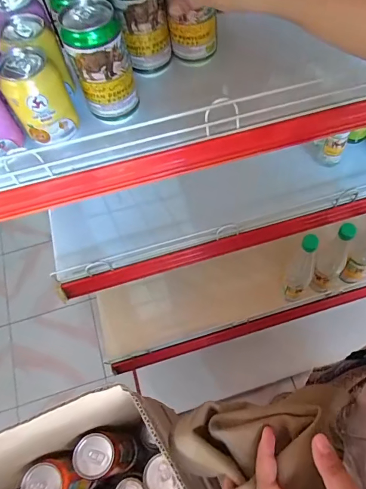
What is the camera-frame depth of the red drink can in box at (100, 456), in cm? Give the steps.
Edge pixels: (72, 455), (137, 455)
Physical size across the view ≈ 10.3 cm
Size in the image = 137 − 72 = 65 px
Focal length ≈ 370 px
Distance = focal length × physical size / size in the image = 370 × 10.3 / 65 = 58.6 cm
